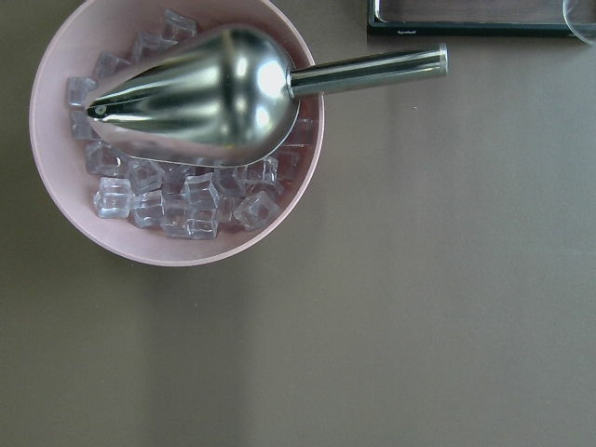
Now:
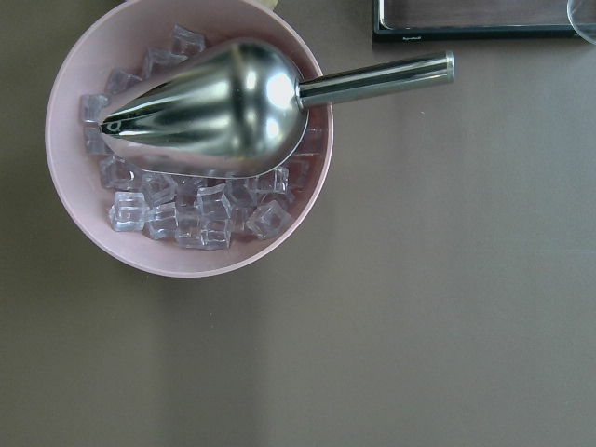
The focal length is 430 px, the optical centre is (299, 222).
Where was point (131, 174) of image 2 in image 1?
[118, 160]
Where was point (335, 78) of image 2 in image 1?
[328, 68]
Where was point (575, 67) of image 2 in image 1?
[569, 67]
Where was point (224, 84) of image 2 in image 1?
[215, 70]
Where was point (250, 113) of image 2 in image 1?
[240, 100]
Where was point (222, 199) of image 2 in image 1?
[209, 188]
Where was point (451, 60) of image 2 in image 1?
[444, 53]
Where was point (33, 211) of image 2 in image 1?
[16, 196]
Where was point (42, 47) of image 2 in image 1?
[30, 28]
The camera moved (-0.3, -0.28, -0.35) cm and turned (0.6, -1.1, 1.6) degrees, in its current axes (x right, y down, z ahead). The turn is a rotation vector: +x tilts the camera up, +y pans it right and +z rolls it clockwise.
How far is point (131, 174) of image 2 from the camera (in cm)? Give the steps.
Same point in image 1: (118, 160)
Lens distortion: small
Without the rotation = (118, 160) rotated by (-0.6, 1.1, -1.6) degrees = (126, 170)
Disparity in x = 126 - 131 = -5 px, too small to triangulate
Depth by eye ≈ 33.6 cm
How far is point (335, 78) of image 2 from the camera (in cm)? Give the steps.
Same point in image 1: (328, 68)
Lens distortion: small
Without the rotation = (328, 68) rotated by (-0.6, 1.1, -1.6) degrees = (332, 72)
Disparity in y = 72 - 78 = -6 px, too small to triangulate
Depth by eye ≈ 27.1 cm
